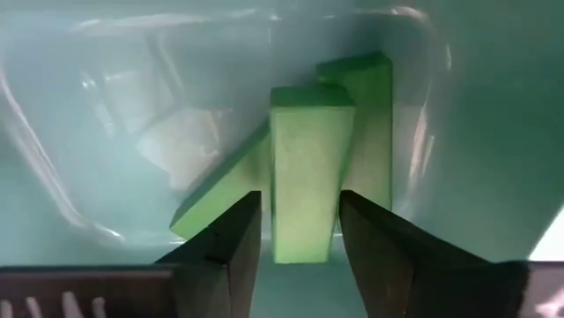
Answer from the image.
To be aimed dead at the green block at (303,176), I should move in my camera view up.
